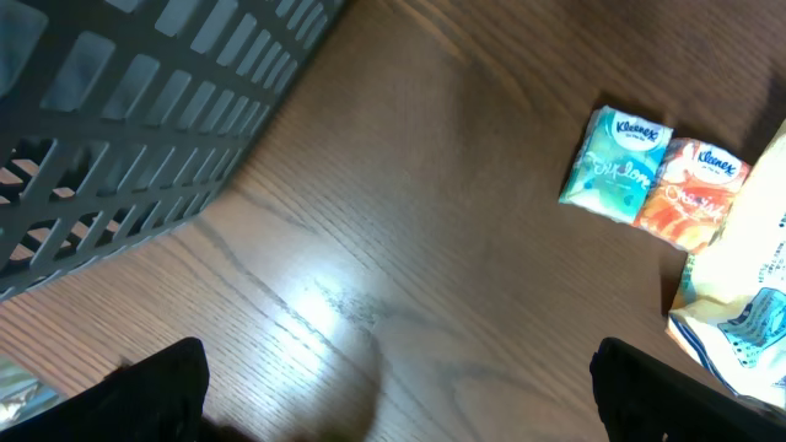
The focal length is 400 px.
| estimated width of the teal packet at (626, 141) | 2.1 inches |
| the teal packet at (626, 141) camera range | 11.1 inches |
